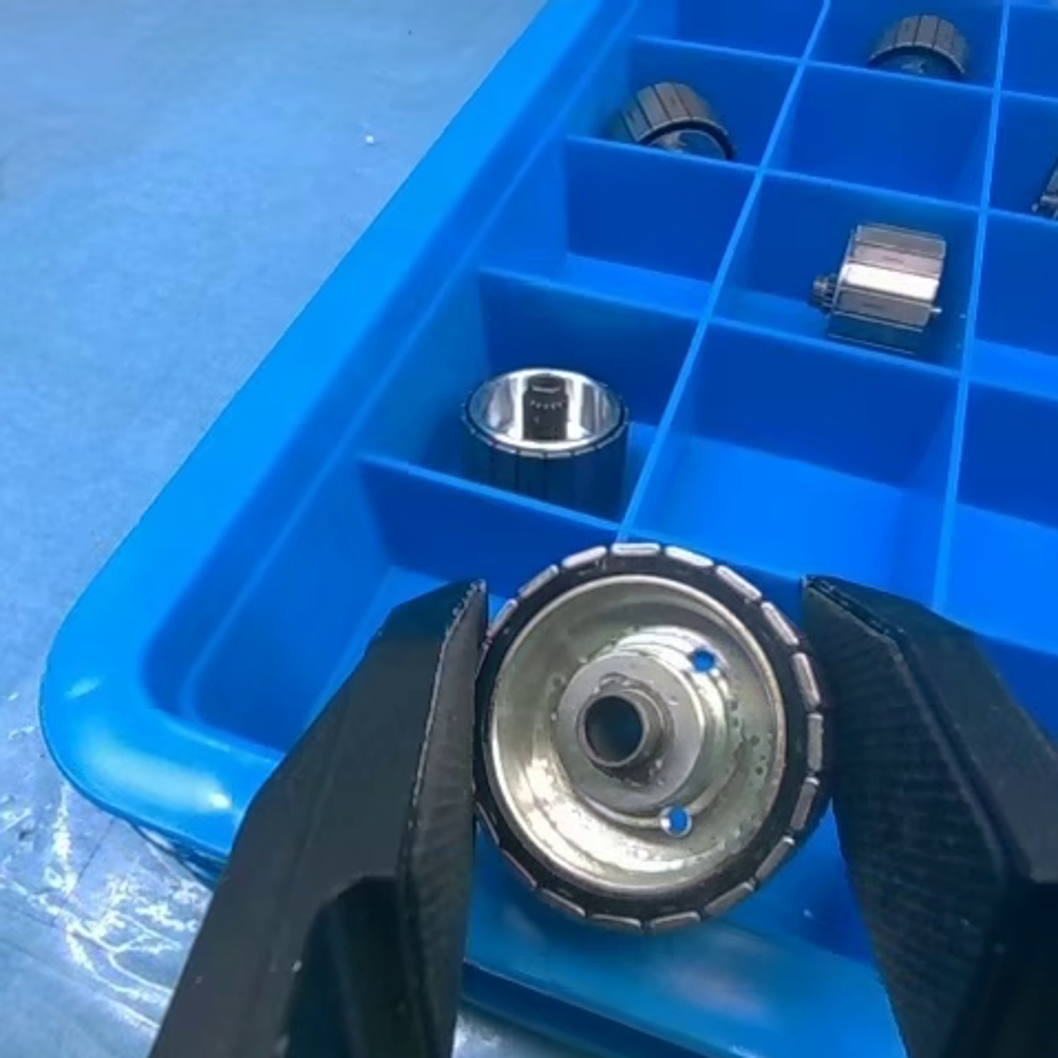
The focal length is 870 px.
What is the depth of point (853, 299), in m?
0.19
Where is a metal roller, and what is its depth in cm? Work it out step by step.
Pixel: (648, 765)
Endpoints: (649, 546), (649, 926)
Span in pixels = 926 - 546 = 380 px
Actual span ~ 3.9 cm
Distance from the camera = focal length * actual span / span in pixels = 870 * 3.9 / 380 = 8.9 cm
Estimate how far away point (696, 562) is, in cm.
9.6
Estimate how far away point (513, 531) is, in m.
0.14
